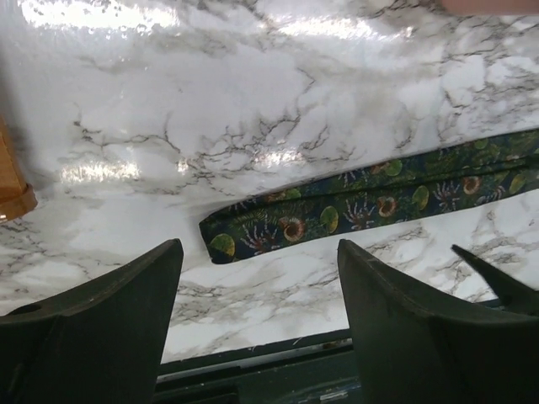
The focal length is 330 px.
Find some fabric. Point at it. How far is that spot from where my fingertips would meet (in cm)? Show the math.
Where the fingertips would meet: at (257, 247), depth ≈ 14.9 cm
Fabric: at (470, 174), depth ≈ 30.8 cm
Ahead = object depth - fingertip depth = 30.8 - 14.9 = 15.9 cm
Right of the fingertips ≈ 19.3 cm
Down from the fingertips ≈ -4.8 cm
Distance = √(ahead² + right² + down²) = √(15.9² + 19.3² + (-4.8)²) = 25.5 cm
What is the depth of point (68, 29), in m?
0.183
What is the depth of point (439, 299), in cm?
8.1
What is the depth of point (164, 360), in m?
0.305
